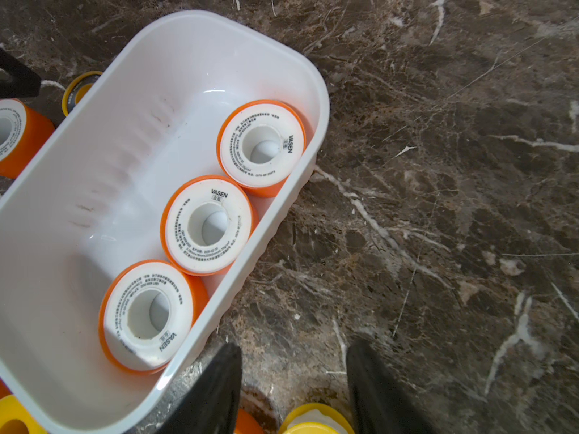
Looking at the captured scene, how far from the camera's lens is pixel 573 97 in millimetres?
194

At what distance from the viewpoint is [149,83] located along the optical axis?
20.2 centimetres

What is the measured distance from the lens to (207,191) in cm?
19.1

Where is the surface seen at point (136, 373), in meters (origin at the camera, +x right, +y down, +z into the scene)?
(-0.102, 0.098, 0.166)

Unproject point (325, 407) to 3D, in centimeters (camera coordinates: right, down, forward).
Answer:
(2.5, 12.2, 16.8)

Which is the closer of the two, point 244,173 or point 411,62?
point 244,173

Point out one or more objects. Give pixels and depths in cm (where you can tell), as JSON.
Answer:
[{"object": "yellow spool", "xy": [313, 427]}, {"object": "storage box", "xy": [105, 150], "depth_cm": 20.0}]

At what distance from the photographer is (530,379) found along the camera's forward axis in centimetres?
15.8

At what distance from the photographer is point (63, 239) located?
0.667 feet

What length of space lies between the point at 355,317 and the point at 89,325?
0.207m

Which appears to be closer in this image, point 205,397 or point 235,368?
point 205,397

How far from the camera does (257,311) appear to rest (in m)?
0.191

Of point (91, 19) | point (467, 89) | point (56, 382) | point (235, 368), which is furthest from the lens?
point (91, 19)

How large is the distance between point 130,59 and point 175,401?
24.2cm

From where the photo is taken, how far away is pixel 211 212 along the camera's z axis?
0.665 feet

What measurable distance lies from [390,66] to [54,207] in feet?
0.989

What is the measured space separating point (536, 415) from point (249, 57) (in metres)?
0.300

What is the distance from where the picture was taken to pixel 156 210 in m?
0.220
